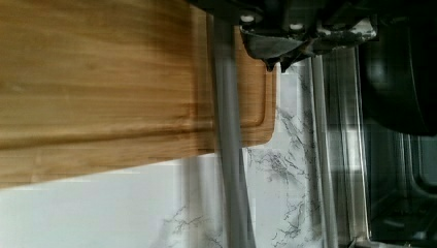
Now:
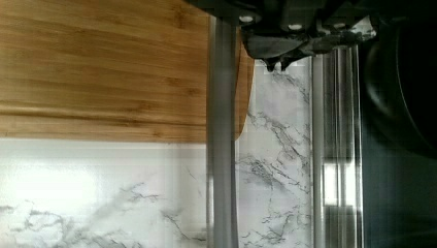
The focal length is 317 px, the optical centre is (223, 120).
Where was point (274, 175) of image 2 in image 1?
[288, 168]
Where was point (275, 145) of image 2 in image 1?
[286, 136]
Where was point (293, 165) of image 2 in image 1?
[299, 155]
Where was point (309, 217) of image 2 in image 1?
[313, 203]
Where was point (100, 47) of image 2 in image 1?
[138, 31]
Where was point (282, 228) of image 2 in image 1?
[298, 220]
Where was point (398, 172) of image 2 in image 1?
[372, 148]
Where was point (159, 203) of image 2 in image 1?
[202, 225]
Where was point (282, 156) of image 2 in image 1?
[291, 147]
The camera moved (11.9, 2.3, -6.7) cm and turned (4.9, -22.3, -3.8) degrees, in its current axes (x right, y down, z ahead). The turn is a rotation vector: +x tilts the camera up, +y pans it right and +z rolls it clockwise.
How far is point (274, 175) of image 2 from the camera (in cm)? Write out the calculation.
Match in image 1: (288, 168)
Lens distortion: small
With the camera's turn undone = (288, 168) rotated by (-4.9, 22.3, 3.8) degrees = (433, 218)
Disparity in x = 433 - 274 = 159 px
Pixels from centre = 433 - 223 = 210 px
Depth = (focal length * move right - pixels from centre * move ahead) / disparity = (317 * 11.9 - 210 * (-6.7)) / 159 = (3772.3 - (-1407)) / 159 = 5179.3 / 159 = 32.6 cm
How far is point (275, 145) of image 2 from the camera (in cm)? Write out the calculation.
Match in image 1: (286, 136)
Lens distortion: small
With the camera's turn undone = (286, 136) rotated by (-4.9, 22.3, 3.8) degrees = (432, 179)
Disparity in x = 432 - 275 = 157 px
Pixels from centre = 432 - 223 = 209 px
Depth = (focal length * move right - pixels from centre * move ahead) / disparity = (317 * 11.9 - 209 * (-6.7)) / 157 = (3772.3 - (-1400.3)) / 157 = 5172.6 / 157 = 32.9 cm
